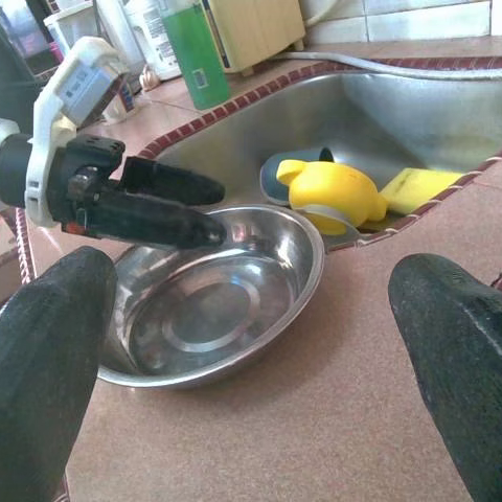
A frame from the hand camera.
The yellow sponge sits 50.2 cm from the camera.
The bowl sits 25.5 cm from the camera.
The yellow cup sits 47.3 cm from the camera.
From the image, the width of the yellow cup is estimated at 11.3 cm.
